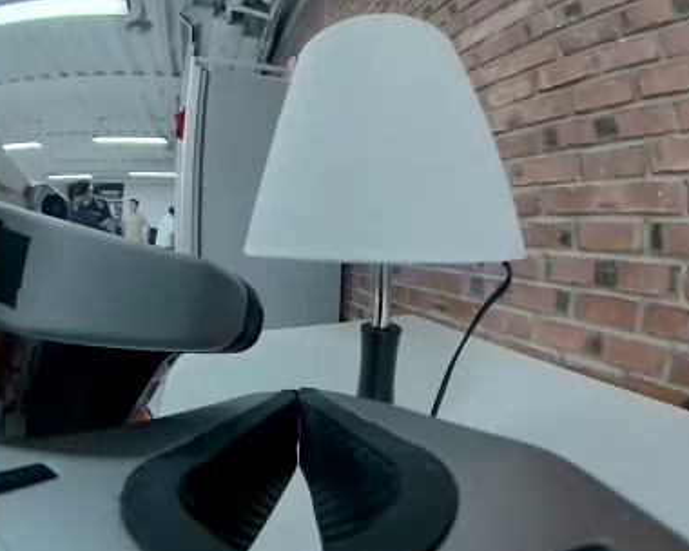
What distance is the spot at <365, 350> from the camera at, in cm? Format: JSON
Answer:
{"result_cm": 23.9}
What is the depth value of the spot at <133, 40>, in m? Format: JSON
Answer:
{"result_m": 1.640}
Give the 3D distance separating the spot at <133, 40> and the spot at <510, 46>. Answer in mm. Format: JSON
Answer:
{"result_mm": 3242}
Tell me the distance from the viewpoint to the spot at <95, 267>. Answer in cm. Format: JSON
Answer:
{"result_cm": 4.7}
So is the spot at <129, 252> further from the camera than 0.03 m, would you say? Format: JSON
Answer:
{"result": true}
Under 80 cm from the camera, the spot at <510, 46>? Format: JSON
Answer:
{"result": true}
